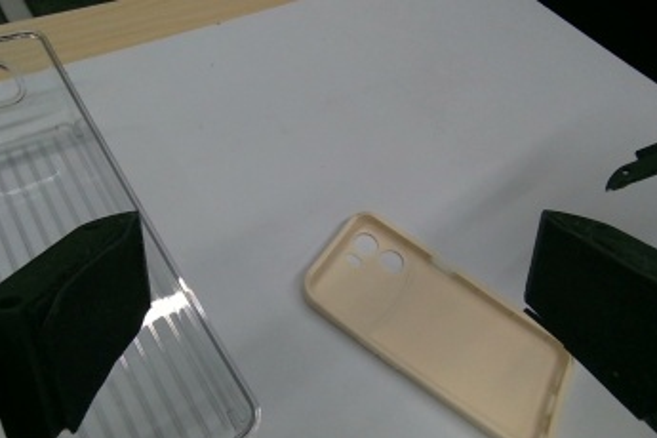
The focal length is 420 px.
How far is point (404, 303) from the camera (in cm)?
26.9
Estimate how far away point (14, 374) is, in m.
0.06
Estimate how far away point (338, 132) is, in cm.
34.0
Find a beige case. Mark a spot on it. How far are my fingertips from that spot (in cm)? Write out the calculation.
Where the fingertips would meet: pixel (348, 236), depth: about 11.2 cm
Beige case: pixel (440, 334), depth: about 26.3 cm
Forward = object depth - fingertip depth = 26.3 - 11.2 = 15.1 cm
Right of the fingertips: about 7.2 cm
Down from the fingertips: about 6.5 cm
Total distance = sqrt(forward^2 + right^2 + down^2) = sqrt(15.1^2 + 7.2^2 + 6.5^2) = 17.9 cm
